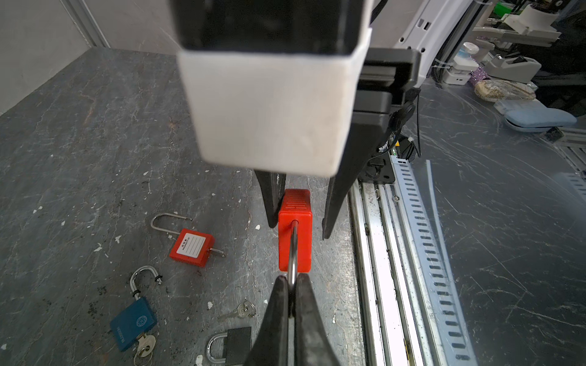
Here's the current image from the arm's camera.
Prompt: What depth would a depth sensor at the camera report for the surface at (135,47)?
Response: approximately 64.6 cm

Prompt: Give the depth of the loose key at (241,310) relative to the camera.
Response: approximately 26.3 cm

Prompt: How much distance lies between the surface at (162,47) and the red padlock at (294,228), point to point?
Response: approximately 77.7 cm

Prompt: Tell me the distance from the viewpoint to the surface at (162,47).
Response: approximately 64.2 cm

